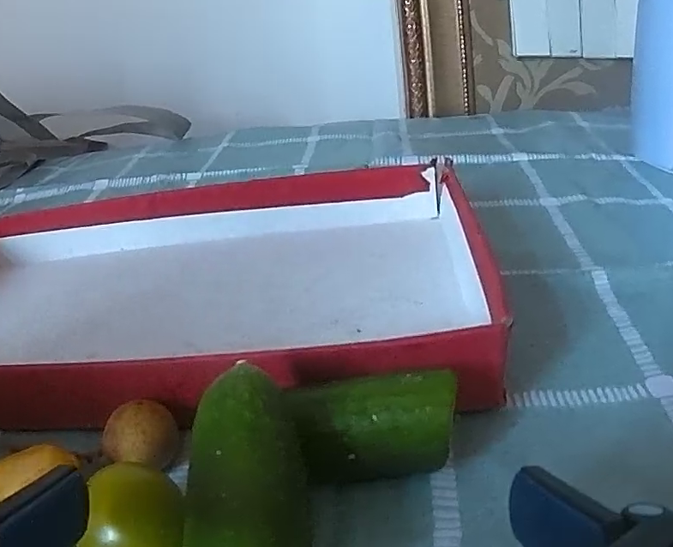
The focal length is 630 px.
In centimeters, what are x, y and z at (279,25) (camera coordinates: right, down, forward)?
(-7.2, -32.8, 79.6)

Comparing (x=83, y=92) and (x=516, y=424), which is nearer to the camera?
(x=516, y=424)

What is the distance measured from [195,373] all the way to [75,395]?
0.050 m

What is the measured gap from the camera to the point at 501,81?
72.7 cm

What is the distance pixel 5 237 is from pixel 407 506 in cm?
33.7

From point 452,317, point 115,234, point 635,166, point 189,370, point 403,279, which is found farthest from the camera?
point 635,166

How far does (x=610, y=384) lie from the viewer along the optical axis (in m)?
0.233

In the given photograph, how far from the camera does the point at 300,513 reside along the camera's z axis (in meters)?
0.158

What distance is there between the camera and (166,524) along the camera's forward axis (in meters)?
0.158

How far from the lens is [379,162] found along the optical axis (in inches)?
20.50

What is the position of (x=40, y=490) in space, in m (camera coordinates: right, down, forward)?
(-0.055, 0.040, 0.105)

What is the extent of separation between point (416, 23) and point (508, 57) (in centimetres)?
11.8

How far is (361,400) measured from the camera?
0.622 ft

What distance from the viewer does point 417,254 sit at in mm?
346

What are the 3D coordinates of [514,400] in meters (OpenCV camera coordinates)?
(0.068, 0.047, 0.231)

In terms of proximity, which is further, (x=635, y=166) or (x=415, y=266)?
(x=635, y=166)

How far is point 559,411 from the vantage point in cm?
22.2

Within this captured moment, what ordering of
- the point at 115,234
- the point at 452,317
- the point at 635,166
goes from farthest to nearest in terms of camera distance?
the point at 635,166 > the point at 115,234 > the point at 452,317

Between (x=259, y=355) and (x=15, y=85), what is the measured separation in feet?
2.676

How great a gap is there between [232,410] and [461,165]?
0.380 metres

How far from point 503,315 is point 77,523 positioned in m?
0.157

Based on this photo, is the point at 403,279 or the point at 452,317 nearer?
the point at 452,317

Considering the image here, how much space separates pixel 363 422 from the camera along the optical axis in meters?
0.186
